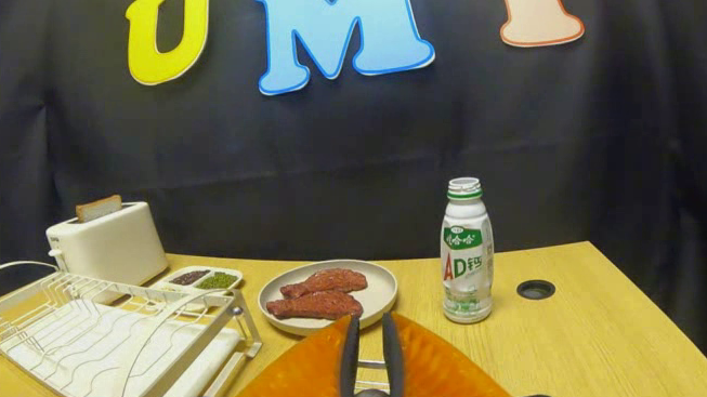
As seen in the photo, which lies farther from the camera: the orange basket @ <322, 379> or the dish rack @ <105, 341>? The dish rack
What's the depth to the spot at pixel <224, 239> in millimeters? 738 millimetres
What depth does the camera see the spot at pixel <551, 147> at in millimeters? 538 millimetres
